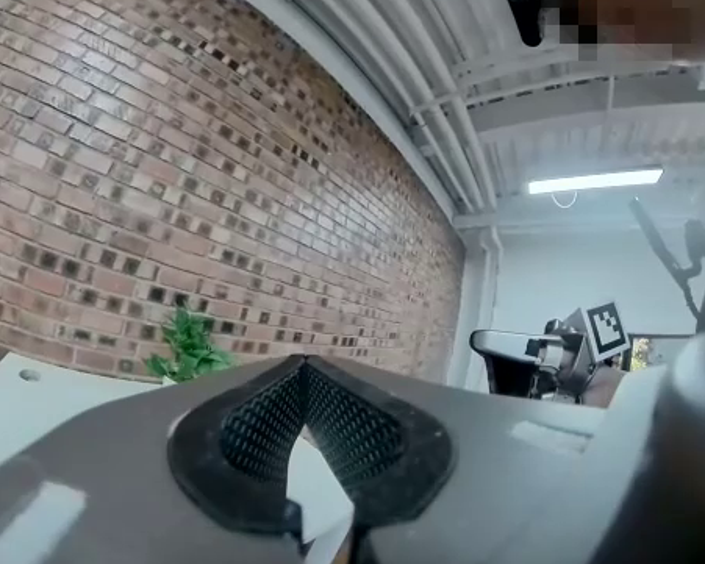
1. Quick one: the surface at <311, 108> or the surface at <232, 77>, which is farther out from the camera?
The surface at <311, 108>.
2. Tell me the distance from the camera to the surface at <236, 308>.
Roughly 780 mm.
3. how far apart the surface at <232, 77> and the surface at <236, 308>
Roughly 901 mm.
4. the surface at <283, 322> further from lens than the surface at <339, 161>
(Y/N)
N.
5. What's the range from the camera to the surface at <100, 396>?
Roughly 376 mm.
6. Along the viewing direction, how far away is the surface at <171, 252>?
Roughly 574 mm.
